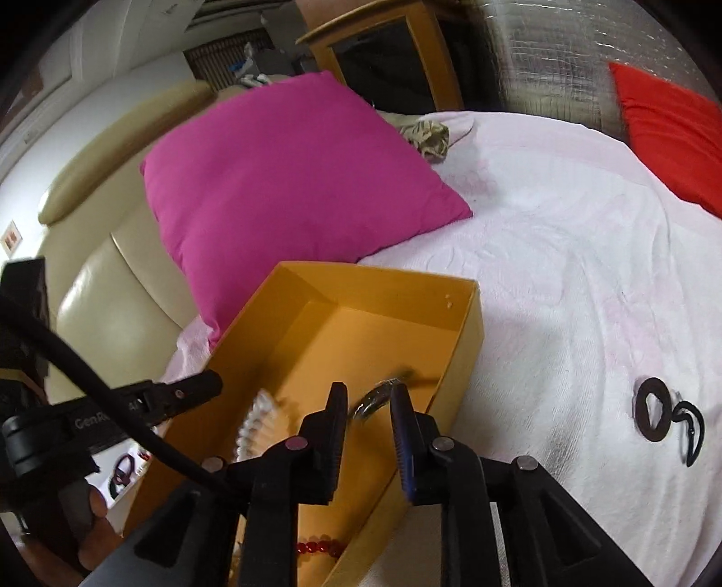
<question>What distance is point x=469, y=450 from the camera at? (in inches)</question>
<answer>2.9 inches</answer>
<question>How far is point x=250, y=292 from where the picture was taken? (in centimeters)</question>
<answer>28.0 centimeters</answer>
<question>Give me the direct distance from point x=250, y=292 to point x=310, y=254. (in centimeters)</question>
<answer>7.7 centimeters</answer>
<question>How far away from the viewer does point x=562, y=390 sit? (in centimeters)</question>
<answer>15.1 centimeters</answer>
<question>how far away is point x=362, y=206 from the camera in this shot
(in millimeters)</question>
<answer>292 millimeters</answer>
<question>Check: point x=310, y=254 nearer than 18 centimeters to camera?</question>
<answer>no</answer>
